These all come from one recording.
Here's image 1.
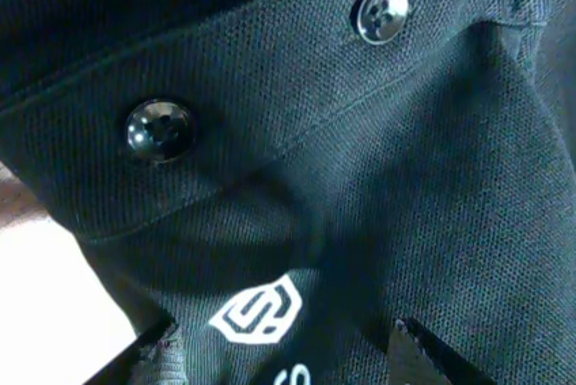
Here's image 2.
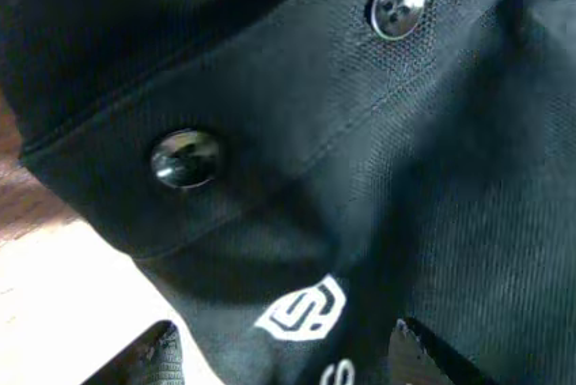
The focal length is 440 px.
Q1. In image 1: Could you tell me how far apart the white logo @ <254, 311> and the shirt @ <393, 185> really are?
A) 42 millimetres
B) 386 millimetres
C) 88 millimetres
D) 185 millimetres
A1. A

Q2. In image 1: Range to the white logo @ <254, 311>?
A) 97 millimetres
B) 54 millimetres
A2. A

